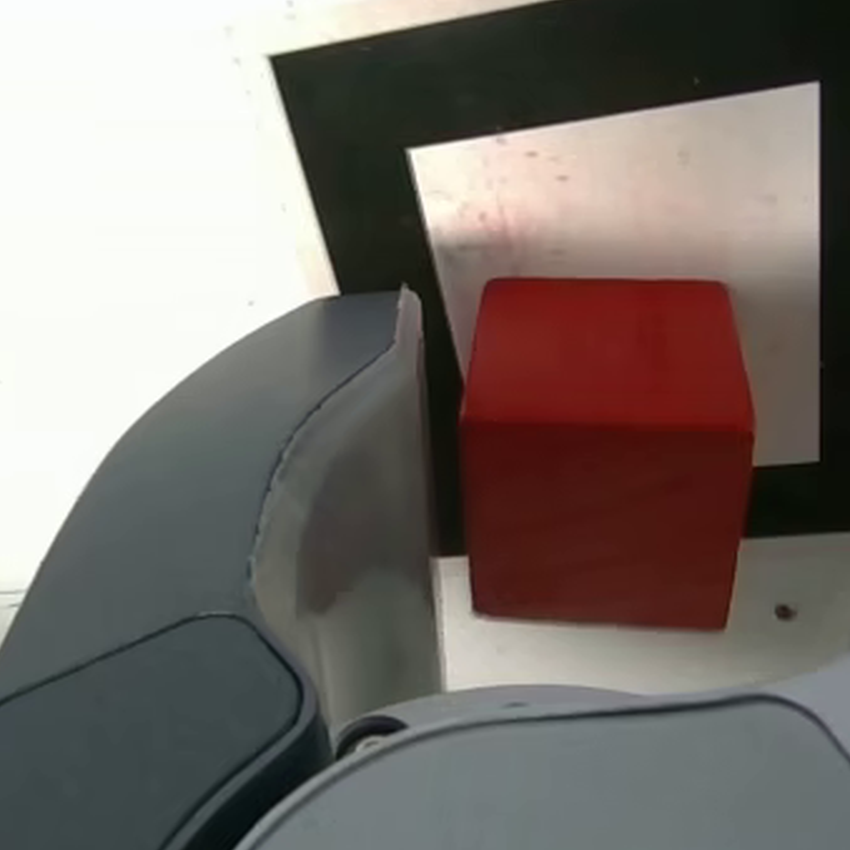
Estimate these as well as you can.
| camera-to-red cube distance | 0.133 metres |
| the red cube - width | 0.039 metres |
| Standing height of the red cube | 0.045 metres |
